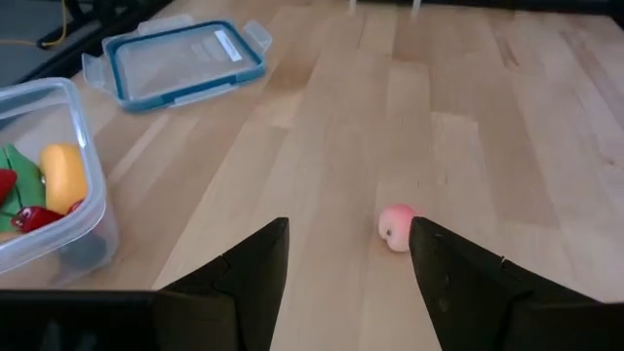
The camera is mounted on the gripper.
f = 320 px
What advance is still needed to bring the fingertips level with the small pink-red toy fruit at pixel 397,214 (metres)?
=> Roughly 0.101 m ahead of the tips.
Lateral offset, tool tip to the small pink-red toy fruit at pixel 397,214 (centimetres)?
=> That's 4.7 cm to the right.
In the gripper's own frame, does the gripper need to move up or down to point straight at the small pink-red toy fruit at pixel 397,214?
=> It's down.
